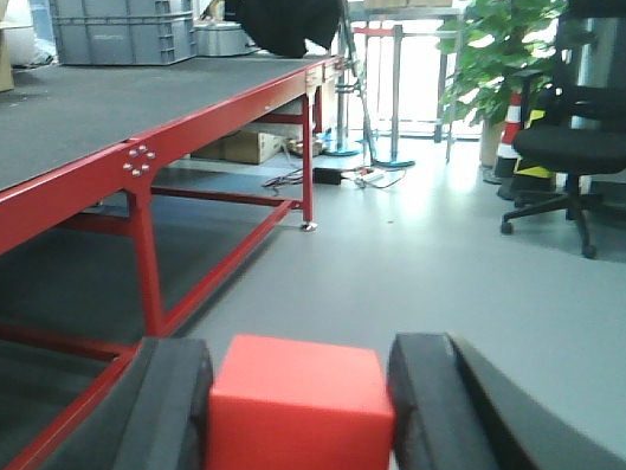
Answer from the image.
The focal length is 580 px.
distance between point (x=602, y=437) and the long red-framed table at (x=92, y=175) (meters): 1.36
viewer distance to point (x=552, y=229) (meters): 2.71
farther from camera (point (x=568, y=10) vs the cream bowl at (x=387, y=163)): Cream bowl not found
point (x=188, y=30) vs point (x=460, y=456) closest: point (x=460, y=456)
